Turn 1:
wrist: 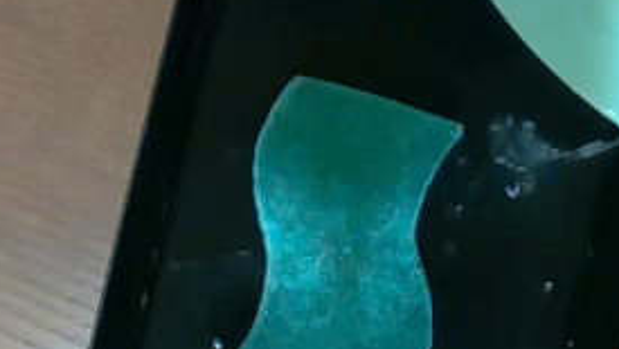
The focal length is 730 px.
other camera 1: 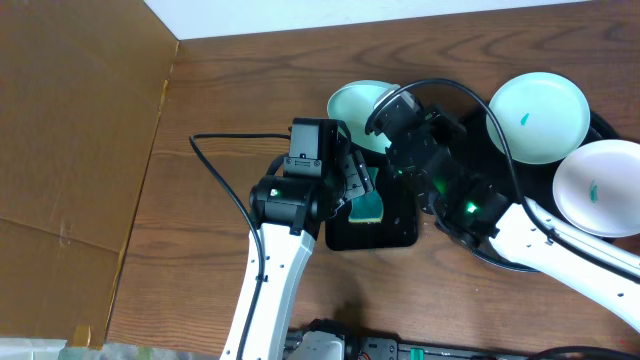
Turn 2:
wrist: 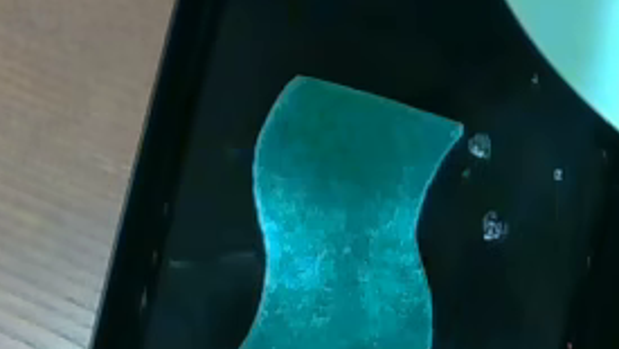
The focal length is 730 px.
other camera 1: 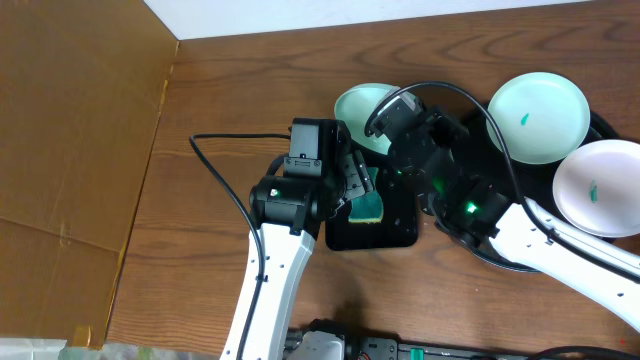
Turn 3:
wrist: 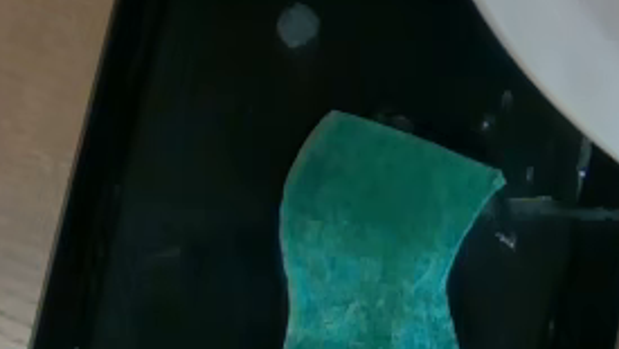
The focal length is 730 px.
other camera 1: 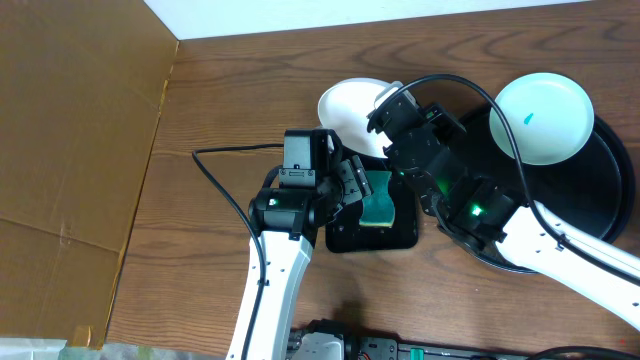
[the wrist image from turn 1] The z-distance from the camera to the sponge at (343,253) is 28.7 cm.
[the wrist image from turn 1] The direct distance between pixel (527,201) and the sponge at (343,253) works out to 7.9 cm.
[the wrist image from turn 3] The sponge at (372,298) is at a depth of 24.4 cm.
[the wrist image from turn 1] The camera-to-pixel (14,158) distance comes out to 29.2 cm.
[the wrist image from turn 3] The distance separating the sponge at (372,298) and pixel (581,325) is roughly 8.4 cm.
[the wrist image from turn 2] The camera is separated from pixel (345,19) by 29.8 cm.
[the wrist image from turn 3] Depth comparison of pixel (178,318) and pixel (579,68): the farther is pixel (178,318).
